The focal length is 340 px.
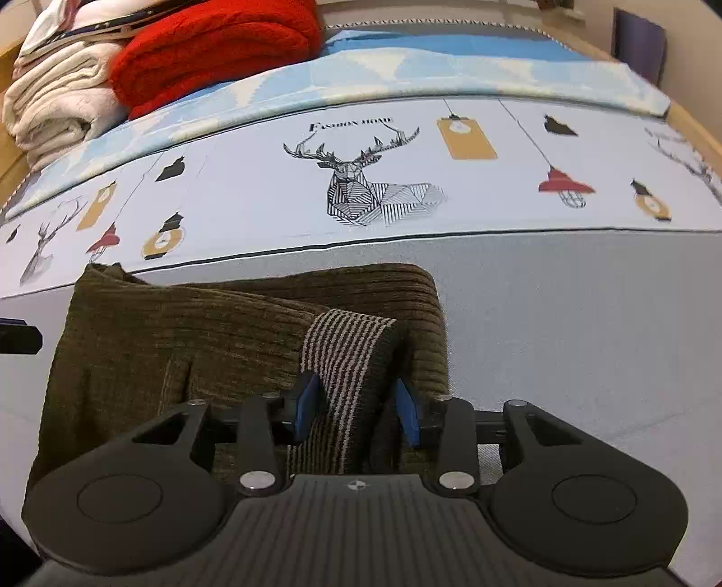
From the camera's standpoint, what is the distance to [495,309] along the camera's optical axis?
243 mm

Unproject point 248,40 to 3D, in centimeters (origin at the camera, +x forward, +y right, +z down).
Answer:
(56.7, -24.8, -59.9)

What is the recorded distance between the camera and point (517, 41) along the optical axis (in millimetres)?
702

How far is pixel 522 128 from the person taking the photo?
389 mm

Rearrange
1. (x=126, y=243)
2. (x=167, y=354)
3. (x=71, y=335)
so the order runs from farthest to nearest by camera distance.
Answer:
(x=126, y=243) > (x=71, y=335) > (x=167, y=354)

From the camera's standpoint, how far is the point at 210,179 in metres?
0.410

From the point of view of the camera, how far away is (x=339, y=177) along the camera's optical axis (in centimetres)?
36.1

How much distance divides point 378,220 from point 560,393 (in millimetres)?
218

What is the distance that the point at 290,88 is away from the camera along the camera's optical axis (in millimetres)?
548

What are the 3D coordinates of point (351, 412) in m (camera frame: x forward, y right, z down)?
(0.127, -0.002, 0.042)

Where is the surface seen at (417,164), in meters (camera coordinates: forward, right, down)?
(0.357, 0.067, -0.158)

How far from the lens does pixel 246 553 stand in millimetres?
38

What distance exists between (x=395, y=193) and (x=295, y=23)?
60.3 centimetres

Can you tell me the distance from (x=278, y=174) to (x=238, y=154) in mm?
108

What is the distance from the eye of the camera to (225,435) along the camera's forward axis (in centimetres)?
8.5

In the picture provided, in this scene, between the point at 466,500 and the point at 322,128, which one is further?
the point at 322,128

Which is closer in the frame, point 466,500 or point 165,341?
point 466,500

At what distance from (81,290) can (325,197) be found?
0.845ft

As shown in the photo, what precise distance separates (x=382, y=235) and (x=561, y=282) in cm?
16.4

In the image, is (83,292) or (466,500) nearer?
(466,500)

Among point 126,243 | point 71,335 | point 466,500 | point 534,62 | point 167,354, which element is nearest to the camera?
point 466,500

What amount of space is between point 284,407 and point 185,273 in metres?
0.272

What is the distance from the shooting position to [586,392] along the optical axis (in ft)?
0.632
